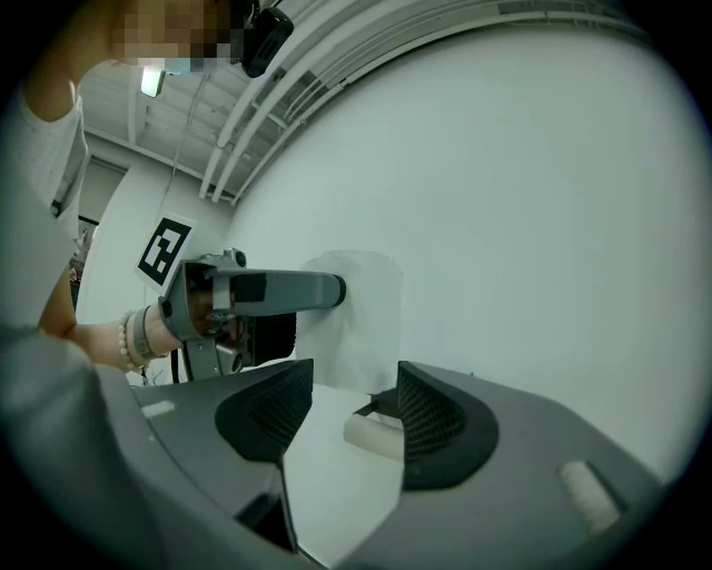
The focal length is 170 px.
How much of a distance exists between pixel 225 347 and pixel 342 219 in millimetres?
378

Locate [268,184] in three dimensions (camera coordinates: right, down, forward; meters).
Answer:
(-0.655, -0.726, 1.090)

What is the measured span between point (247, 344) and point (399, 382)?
0.152 meters

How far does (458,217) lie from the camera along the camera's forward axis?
0.234 m

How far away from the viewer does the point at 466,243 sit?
8.63 inches

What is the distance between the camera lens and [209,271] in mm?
102

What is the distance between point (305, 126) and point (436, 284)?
1.590m

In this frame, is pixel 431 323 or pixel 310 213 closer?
pixel 431 323

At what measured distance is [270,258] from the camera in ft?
2.144

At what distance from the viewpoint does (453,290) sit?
0.718 feet

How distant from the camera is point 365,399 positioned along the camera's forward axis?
250 millimetres

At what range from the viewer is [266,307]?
0.103m

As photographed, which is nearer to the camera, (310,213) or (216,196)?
(310,213)

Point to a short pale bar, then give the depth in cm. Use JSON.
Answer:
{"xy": [373, 433], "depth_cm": 16.4}

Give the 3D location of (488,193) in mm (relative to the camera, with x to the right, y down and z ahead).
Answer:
(210, -137, 205)

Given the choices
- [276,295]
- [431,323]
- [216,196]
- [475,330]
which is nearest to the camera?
[276,295]

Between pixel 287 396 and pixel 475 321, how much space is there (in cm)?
22.6

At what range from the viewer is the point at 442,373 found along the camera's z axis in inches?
2.69
